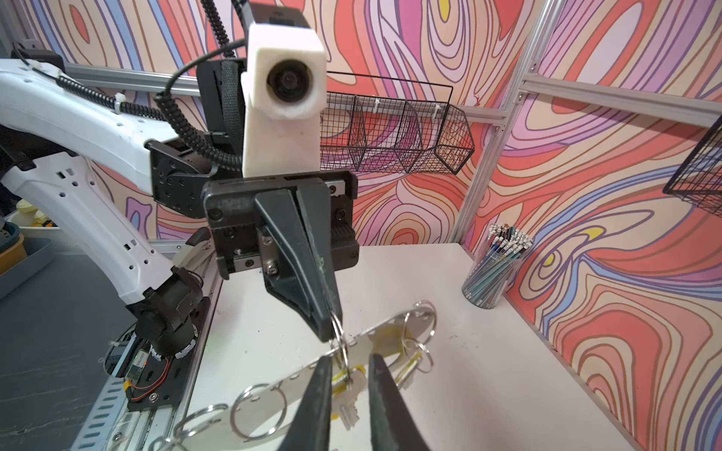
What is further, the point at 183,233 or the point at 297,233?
the point at 183,233

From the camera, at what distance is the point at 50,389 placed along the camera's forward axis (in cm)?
38.0

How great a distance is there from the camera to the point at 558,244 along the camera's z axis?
1.887 feet

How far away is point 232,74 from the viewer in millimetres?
184

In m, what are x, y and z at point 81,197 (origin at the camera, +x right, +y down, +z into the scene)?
(-0.331, -0.032, 0.315)

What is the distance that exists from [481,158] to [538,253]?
0.955 ft

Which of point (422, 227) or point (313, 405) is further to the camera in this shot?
point (422, 227)

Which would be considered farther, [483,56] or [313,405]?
[483,56]

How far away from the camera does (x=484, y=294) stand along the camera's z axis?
1.991 ft

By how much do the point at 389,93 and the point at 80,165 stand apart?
0.570 m

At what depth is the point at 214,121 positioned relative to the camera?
0.216 m

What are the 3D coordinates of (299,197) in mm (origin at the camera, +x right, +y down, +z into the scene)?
(-27, -15, 147)

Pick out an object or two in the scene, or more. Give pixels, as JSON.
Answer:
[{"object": "plate", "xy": [367, 343]}, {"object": "silver key", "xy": [348, 410]}]

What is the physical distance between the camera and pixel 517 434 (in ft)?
1.345

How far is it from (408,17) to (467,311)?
63.5cm

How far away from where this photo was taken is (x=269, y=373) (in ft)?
1.446

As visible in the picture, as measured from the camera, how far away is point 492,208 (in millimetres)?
758

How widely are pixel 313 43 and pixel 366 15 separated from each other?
534mm
